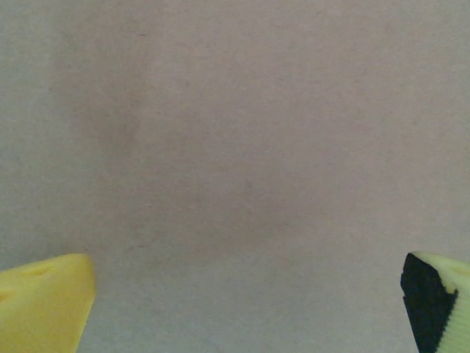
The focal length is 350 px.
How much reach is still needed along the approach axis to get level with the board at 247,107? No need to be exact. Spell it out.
four centimetres
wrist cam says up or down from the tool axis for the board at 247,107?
up
